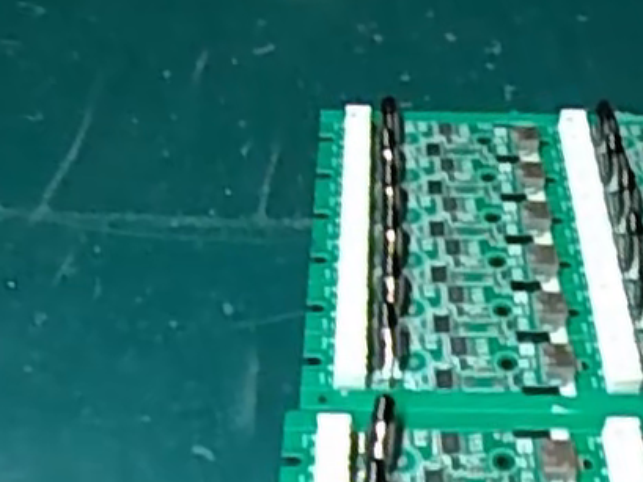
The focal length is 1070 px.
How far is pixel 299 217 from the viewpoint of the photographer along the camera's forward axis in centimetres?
29.3

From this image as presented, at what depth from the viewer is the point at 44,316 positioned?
27.1 centimetres

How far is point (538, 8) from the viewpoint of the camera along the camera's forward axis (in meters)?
0.361

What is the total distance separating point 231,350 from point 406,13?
14.9 centimetres

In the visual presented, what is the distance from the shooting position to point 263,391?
25.3 centimetres

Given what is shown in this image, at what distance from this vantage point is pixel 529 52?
1.124 feet

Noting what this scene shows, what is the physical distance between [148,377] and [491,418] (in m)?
0.080

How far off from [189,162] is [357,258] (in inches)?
2.56

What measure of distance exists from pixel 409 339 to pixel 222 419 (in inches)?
1.88

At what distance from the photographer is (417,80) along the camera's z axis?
1.096ft

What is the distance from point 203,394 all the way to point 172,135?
0.095 meters

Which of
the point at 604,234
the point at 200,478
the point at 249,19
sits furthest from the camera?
the point at 249,19

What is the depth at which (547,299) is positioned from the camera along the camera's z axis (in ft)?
0.869

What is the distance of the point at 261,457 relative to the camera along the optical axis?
0.242 metres

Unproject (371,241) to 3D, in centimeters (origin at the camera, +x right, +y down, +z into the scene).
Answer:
(1.3, 0.0, 27.8)

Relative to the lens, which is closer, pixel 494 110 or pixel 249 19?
pixel 494 110

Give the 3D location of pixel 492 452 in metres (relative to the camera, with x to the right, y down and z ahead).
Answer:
(0.038, 0.046, 0.237)

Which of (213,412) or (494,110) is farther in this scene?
(494,110)

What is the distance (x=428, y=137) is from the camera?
0.310 metres

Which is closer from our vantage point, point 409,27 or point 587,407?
point 587,407

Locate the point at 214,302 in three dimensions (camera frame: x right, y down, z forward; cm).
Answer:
(-2.7, 1.5, 27.3)

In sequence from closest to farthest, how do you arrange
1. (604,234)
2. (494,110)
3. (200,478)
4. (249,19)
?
(200,478), (604,234), (494,110), (249,19)
